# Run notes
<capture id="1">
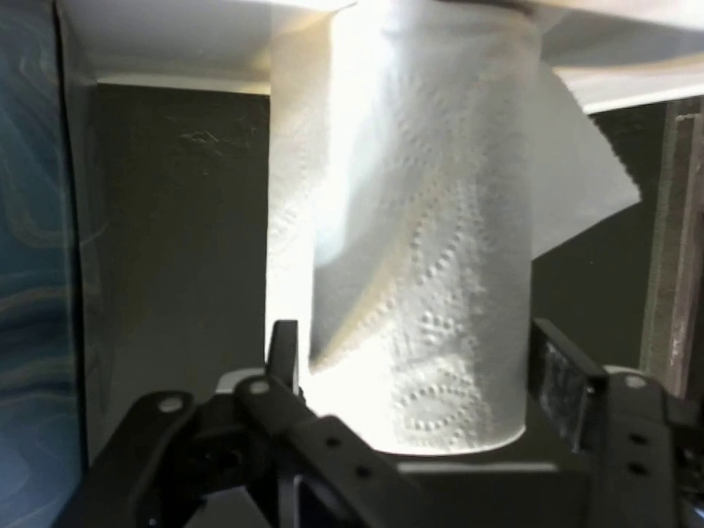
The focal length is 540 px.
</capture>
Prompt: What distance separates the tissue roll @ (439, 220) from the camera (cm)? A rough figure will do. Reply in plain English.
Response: It's 13 cm away.

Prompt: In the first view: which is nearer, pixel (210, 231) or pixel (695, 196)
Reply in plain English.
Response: Pixel (210, 231) sits closer.

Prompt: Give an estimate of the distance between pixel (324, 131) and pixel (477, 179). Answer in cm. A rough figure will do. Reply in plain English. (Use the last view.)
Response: About 4 cm apart.

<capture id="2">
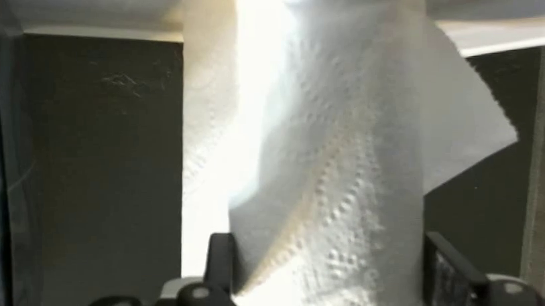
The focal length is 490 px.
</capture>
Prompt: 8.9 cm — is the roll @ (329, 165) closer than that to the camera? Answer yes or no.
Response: no

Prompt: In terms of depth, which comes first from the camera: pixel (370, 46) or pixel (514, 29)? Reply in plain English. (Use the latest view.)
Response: Pixel (370, 46).

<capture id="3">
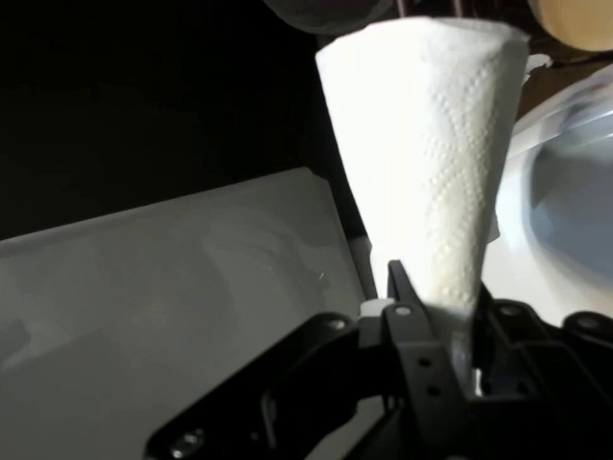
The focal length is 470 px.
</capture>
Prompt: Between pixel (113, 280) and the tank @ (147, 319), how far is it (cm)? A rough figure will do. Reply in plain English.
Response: It's about 4 cm.

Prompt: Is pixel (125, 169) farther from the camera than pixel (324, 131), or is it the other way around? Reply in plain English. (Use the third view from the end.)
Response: Pixel (125, 169), I'd say.

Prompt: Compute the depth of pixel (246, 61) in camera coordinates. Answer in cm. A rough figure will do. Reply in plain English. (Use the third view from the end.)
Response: 19 cm from the camera.

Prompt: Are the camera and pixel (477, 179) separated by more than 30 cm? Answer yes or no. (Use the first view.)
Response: no

